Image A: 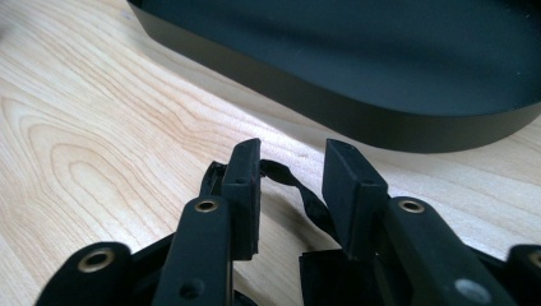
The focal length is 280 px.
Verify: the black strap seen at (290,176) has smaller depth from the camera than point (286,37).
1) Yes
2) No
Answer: 1
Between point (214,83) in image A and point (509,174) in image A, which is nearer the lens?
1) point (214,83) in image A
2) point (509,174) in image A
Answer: 2
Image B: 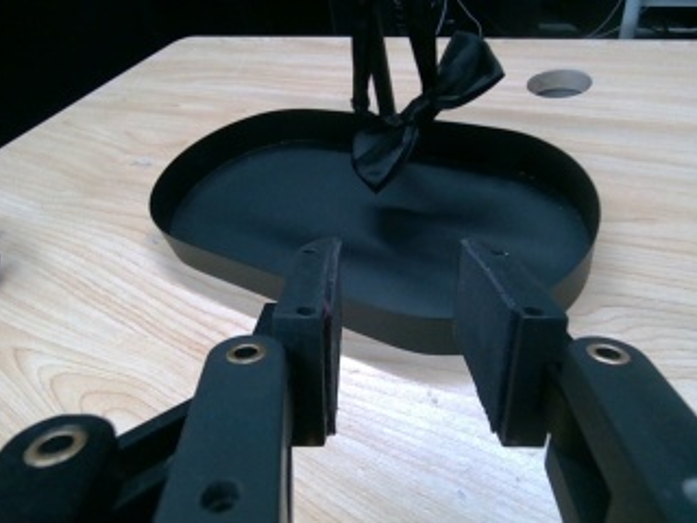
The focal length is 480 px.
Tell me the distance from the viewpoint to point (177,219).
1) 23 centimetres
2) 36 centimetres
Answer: 2
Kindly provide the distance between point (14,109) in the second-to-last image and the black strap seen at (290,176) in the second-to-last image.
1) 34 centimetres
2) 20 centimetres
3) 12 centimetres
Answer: 2
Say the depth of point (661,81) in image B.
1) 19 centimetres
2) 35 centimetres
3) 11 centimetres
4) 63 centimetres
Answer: 2
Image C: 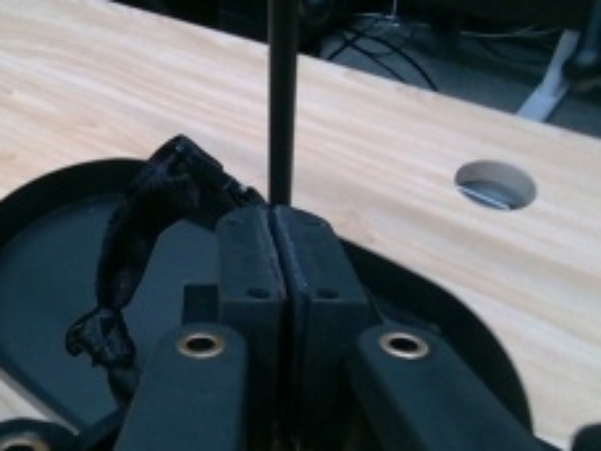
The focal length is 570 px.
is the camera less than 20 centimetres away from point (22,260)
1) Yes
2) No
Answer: 2
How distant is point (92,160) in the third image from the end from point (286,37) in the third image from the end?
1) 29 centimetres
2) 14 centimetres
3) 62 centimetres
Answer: 2
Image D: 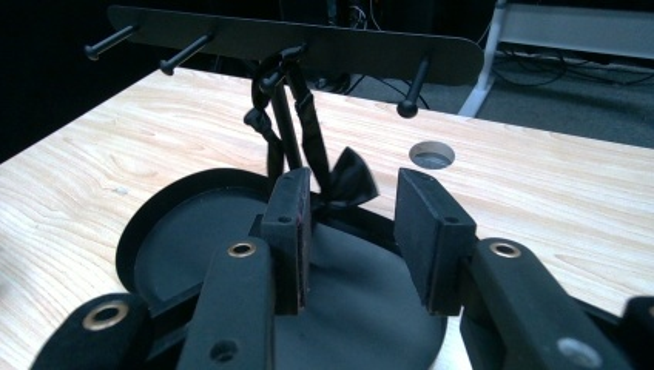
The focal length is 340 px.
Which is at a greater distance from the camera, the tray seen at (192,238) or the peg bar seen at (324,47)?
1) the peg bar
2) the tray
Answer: 2
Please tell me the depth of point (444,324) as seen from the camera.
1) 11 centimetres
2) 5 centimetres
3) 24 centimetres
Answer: 3
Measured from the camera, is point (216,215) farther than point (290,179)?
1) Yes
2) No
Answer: 1
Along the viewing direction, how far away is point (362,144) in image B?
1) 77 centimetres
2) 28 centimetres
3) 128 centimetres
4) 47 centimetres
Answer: 2
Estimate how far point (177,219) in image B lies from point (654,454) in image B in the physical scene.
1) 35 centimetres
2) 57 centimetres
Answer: 1
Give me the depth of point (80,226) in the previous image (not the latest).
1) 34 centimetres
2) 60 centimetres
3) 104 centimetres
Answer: 1
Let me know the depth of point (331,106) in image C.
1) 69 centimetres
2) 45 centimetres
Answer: 2
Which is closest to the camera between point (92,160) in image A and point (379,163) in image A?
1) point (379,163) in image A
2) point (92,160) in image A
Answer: 1
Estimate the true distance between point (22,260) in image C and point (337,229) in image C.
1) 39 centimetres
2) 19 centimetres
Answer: 2
